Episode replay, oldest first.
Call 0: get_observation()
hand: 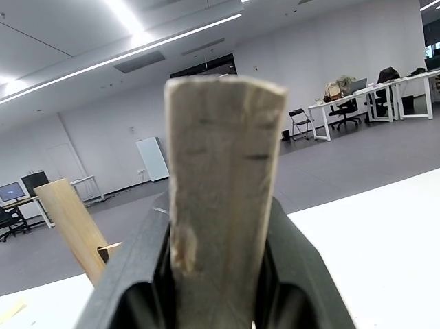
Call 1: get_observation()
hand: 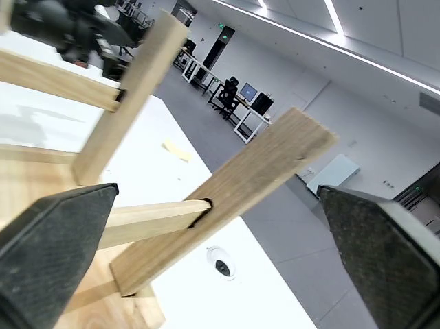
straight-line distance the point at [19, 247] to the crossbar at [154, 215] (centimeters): 9.3
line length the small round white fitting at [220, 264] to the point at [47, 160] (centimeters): 27.8
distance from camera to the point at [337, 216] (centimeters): 8.0
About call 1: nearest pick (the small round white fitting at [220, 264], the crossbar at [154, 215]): crossbar
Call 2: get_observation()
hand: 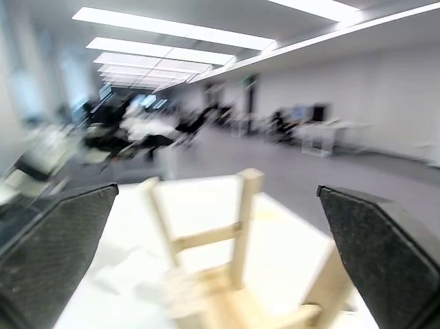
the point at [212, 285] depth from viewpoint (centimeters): 39.6
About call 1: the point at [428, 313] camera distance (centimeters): 4.5
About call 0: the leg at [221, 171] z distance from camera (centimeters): 5.6
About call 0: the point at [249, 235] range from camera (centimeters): 6.0
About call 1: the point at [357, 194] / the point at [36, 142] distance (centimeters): 37.4
